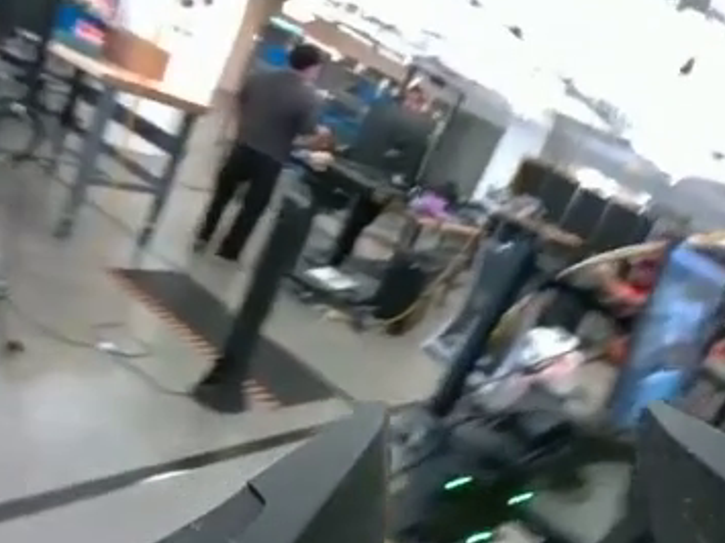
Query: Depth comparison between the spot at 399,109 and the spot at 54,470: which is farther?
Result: spot at 399,109
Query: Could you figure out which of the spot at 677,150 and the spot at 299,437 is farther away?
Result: spot at 677,150
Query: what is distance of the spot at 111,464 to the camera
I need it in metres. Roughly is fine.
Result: 2.4
